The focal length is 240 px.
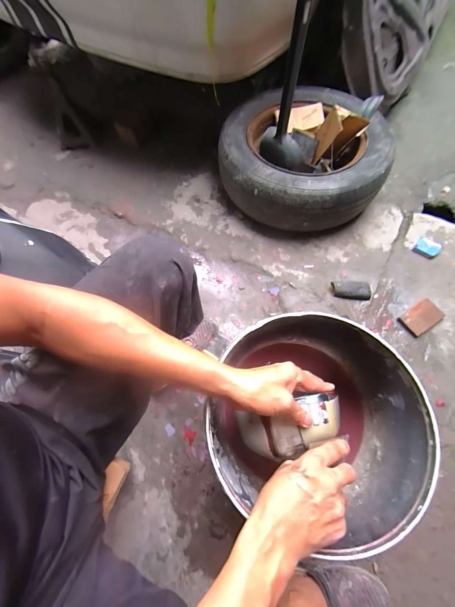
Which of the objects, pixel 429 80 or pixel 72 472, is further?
pixel 429 80

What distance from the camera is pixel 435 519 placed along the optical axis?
56.9 centimetres

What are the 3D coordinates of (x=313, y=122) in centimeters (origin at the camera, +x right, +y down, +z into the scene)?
(32.1, -67.4, 90.0)

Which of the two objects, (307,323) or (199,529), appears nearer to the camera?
(307,323)

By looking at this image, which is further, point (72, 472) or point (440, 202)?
point (440, 202)

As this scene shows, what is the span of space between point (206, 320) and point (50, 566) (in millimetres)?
525

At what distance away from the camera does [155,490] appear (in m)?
0.619

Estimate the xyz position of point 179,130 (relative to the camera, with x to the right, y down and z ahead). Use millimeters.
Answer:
(-217, -775, 1083)

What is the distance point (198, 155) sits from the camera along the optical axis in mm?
1170

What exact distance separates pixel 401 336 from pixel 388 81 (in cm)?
104.3

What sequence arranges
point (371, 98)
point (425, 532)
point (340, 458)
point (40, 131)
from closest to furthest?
1. point (340, 458)
2. point (425, 532)
3. point (371, 98)
4. point (40, 131)

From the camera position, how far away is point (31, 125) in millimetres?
1129

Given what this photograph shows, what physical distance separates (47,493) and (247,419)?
10.52 inches

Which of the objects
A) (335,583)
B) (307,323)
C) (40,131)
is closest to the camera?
(307,323)

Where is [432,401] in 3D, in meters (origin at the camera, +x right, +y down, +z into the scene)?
(0.564, 0.269, 0.666)

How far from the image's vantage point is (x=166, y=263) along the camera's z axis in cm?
32.9

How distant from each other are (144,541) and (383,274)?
1.004 meters

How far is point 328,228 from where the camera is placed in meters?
0.842

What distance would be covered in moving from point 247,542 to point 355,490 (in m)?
0.239

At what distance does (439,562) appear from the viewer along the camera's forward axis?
536 millimetres

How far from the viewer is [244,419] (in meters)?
0.365

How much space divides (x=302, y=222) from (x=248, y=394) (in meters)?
0.663

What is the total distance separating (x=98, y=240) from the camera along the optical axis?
3.062ft
